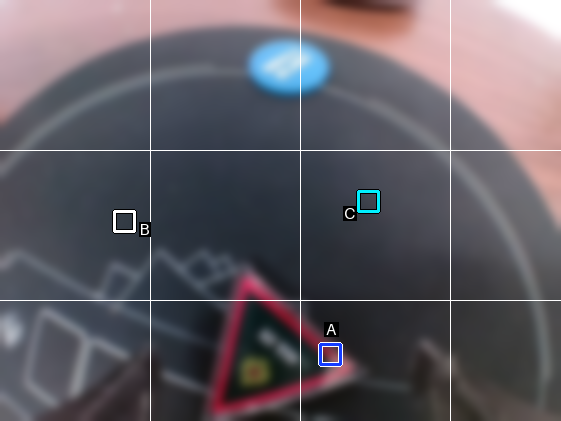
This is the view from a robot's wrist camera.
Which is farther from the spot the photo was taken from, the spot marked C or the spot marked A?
spot marked C
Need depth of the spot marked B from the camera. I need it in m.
0.132
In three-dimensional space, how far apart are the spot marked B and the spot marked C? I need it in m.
0.120
